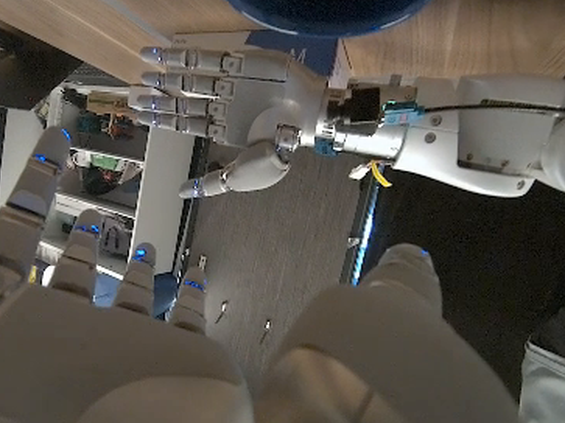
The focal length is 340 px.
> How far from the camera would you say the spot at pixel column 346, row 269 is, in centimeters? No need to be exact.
184 cm
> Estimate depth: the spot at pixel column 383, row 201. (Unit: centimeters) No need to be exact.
169 cm
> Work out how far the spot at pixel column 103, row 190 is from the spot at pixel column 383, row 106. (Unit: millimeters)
2009 mm
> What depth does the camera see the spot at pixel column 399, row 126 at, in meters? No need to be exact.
0.33 m
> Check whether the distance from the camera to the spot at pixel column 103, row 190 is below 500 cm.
yes
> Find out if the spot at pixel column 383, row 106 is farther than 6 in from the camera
yes
